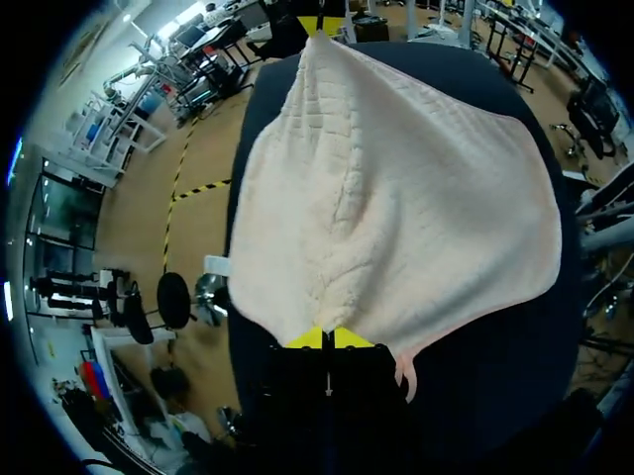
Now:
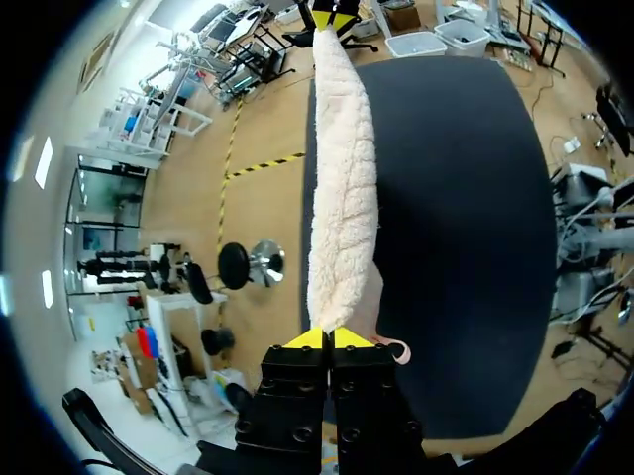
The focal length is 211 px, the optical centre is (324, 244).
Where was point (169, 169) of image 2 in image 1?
[124, 188]
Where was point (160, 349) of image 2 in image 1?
[109, 388]
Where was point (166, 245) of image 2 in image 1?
[115, 272]
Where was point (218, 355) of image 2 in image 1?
[172, 398]
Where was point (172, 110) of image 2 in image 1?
[133, 123]
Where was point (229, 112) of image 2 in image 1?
[183, 129]
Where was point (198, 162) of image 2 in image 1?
[149, 182]
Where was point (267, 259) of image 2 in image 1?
[212, 294]
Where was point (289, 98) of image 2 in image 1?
hidden
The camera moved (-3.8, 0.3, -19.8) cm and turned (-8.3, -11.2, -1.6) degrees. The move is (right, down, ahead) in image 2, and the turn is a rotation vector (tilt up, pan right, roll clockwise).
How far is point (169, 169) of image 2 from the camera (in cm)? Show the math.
Match in image 1: (124, 188)
Lens distortion: too large to triangulate
Depth ≈ 236.1 cm
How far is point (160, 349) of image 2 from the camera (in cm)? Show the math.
Match in image 1: (109, 388)
Lens distortion: too large to triangulate
Depth ≈ 107.7 cm
